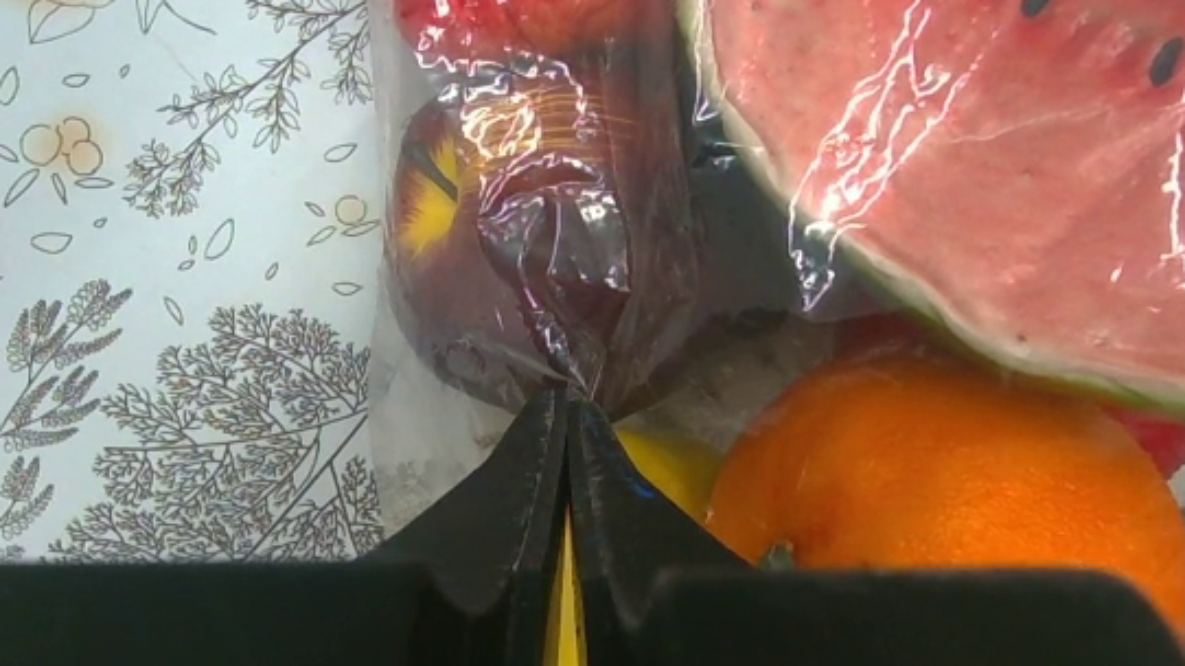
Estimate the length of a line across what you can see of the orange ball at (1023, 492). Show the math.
True size ≈ 6.8 cm
Endpoints: (738, 442), (1183, 520)
Size in the image = √((1183 - 738)² + (520 - 442)²) = 452 px
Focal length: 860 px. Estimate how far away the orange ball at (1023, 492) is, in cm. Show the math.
Distance = focal length · true size / size in the image = 860 · 6.8 / 452 = 12.9 cm
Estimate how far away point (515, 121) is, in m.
0.15
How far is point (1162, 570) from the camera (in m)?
0.12
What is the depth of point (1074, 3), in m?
0.11
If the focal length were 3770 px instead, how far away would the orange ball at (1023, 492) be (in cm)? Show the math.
Distance = focal length · true size / size in the image = 3770 · 6.8 / 452 = 56.7 cm
